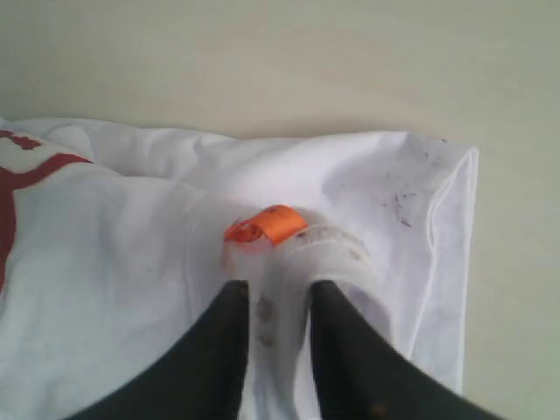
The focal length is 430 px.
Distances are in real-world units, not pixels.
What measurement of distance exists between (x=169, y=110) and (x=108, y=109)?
47 mm

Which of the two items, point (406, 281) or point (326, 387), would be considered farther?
point (406, 281)

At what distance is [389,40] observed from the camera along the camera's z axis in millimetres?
246

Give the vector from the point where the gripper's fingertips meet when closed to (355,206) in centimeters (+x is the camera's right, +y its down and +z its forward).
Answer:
(4.1, -2.5, 10.5)

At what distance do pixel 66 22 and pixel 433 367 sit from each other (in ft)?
1.09

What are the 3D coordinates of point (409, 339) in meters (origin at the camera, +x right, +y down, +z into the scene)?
(0.062, 0.070, 0.208)

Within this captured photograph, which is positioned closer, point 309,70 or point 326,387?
point 326,387

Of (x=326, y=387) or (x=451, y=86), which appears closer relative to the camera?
(x=326, y=387)

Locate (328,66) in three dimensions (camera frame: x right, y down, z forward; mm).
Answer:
(29, -74, 254)

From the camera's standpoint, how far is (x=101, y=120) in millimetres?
291

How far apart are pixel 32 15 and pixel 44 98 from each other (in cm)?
7.4

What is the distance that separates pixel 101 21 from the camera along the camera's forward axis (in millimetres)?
313

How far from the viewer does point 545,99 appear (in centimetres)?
21.7

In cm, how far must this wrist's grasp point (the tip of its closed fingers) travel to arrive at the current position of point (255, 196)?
10.8

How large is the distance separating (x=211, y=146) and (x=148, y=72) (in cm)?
8.7

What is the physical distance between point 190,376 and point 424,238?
0.17m

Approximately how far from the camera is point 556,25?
0.22 m

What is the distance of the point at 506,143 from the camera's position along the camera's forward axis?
21.8cm

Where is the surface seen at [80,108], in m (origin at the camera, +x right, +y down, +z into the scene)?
(-0.138, -0.059, 0.301)

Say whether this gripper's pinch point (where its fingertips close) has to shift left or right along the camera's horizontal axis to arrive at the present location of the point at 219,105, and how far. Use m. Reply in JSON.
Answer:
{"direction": "left", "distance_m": 0.037}

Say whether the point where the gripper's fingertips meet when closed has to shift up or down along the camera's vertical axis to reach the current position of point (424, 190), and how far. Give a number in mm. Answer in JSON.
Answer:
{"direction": "up", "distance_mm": 33}

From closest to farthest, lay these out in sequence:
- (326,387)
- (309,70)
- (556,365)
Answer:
(326,387), (556,365), (309,70)

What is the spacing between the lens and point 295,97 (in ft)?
0.84

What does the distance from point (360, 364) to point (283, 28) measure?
23.4 cm

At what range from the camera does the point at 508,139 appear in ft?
0.72

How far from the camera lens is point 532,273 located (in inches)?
8.06

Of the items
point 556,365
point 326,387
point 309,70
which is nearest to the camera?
point 326,387
